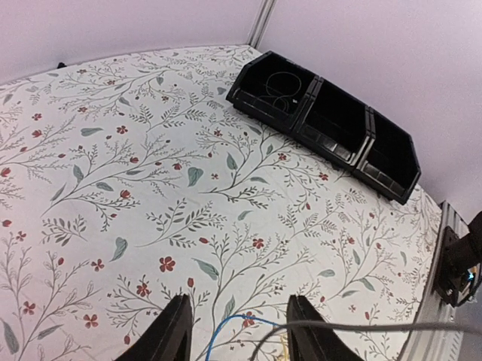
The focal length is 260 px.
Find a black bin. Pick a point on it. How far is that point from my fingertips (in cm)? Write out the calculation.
Where the fingertips would meet: pixel (239, 306), depth ≈ 9.4 cm
Black bin: pixel (272, 89), depth ≈ 53.2 cm
Forward = object depth - fingertip depth = 53.2 - 9.4 = 43.8 cm
Right of the fingertips ≈ 7.2 cm
Down from the fingertips ≈ -24.1 cm
Straight-line distance = sqrt(forward^2 + right^2 + down^2) = sqrt(43.8^2 + 7.2^2 + (-24.1)^2) = 50.5 cm
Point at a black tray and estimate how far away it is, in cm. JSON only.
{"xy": [335, 127], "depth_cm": 52.2}
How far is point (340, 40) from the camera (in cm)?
57.3
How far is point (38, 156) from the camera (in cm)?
25.5
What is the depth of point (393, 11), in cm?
44.6
